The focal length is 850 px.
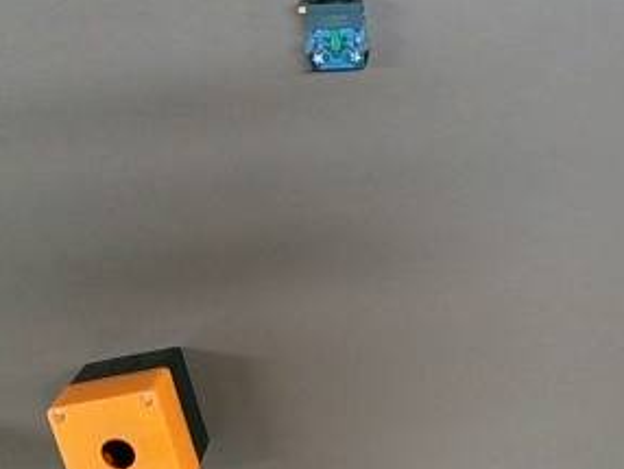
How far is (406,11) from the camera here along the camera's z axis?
1.653 ft

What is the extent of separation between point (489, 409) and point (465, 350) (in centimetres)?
4.8

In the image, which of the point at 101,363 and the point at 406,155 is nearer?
the point at 406,155

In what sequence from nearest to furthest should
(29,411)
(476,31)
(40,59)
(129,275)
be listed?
(476,31) → (40,59) → (129,275) → (29,411)

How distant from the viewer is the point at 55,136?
0.55m

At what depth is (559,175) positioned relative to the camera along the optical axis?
20.65 inches

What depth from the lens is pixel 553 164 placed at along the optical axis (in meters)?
0.52

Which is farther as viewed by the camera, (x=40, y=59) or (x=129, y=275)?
(x=129, y=275)

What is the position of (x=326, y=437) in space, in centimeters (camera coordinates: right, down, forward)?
(1.1, 14.1, 59.9)

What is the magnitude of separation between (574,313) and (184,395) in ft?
0.87

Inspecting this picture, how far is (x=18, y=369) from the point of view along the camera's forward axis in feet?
1.99

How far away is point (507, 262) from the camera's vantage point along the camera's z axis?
1.791ft

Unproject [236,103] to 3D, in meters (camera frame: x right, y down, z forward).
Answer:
(-0.046, -0.082, 0.533)

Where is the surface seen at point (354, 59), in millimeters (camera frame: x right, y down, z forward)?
(25, -102, 491)

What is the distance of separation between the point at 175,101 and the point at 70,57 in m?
0.07

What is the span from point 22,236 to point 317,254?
0.642 ft

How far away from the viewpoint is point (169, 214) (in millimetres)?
561

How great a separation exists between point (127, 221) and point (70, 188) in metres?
0.04

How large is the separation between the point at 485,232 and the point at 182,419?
0.23 m

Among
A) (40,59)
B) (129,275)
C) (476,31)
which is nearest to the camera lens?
(476,31)

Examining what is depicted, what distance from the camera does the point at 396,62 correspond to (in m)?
0.51

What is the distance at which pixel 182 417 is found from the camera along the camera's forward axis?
566 millimetres

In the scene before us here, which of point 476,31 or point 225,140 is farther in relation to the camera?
point 225,140
